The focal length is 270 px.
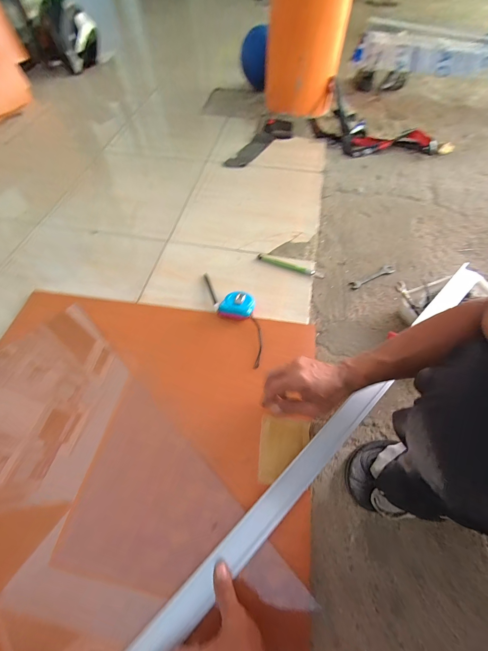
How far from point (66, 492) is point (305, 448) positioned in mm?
2511

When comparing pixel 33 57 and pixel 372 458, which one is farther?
pixel 33 57

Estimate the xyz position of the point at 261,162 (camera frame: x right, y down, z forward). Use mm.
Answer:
(61, -561, 912)

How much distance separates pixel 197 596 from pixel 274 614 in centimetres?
15.0

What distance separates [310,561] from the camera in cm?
40.1

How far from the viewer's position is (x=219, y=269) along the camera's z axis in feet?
2.20

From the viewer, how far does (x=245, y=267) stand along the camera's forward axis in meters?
0.68

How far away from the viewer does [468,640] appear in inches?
14.50

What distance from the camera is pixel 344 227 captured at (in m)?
0.78

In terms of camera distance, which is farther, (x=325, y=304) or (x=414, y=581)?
(x=325, y=304)

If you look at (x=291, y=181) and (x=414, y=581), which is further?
(x=291, y=181)

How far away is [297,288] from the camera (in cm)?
65.1

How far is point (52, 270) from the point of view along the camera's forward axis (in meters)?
0.67

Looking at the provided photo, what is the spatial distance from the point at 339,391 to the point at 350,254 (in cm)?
46.6

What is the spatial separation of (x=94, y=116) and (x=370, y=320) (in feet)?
5.95

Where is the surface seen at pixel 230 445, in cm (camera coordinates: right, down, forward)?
(-2.3, 21.0, 46.5)

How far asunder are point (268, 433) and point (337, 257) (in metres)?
0.49

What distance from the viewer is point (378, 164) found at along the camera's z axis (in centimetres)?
94.3

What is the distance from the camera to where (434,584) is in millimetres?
400

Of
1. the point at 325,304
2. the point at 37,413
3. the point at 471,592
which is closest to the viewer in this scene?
the point at 471,592

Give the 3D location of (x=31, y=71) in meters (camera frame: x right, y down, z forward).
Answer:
(-1.039, -1.241, 1.301)

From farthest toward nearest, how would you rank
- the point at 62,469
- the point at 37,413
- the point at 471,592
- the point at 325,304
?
the point at 62,469
the point at 37,413
the point at 325,304
the point at 471,592

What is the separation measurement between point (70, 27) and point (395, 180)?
5.350ft
